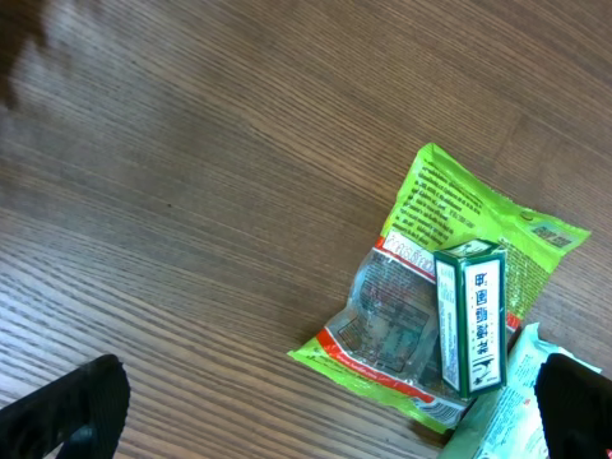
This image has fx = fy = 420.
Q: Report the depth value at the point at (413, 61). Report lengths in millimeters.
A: 257 millimeters
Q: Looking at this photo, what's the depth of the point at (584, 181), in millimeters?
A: 286 millimeters
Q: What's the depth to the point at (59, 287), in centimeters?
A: 25.3 centimeters
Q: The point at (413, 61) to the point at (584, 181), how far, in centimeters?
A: 15.5 centimeters
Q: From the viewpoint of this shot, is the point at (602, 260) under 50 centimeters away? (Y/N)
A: Y
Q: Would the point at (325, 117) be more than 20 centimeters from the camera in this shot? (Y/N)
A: Y
